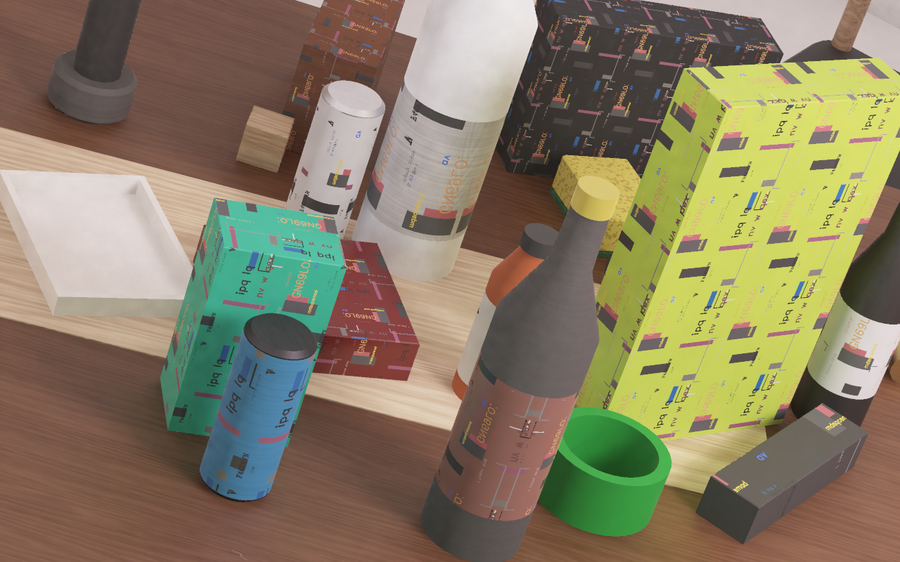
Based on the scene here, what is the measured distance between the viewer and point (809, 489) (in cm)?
236.2

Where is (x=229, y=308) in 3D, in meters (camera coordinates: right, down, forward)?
(-0.156, 0.019, 2.145)

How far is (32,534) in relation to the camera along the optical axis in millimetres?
2052

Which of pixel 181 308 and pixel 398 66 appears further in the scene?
pixel 398 66

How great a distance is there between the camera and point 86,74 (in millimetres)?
2522

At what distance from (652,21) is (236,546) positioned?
0.755 m

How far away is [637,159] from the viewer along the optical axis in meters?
2.703

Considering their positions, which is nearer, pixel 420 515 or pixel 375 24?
pixel 420 515

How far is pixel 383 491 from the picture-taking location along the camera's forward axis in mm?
2214

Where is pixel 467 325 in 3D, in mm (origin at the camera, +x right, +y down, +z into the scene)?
(14, 36, 2439)

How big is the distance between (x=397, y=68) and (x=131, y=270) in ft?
1.665

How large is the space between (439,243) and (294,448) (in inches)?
11.76

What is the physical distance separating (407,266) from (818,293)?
0.337 m

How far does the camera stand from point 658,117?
2.682 metres

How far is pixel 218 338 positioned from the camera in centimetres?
215.8

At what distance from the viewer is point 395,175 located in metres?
2.434

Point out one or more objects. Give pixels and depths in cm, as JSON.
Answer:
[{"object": "tray", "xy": [97, 243], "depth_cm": 237.4}]

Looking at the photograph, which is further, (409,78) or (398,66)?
(398,66)
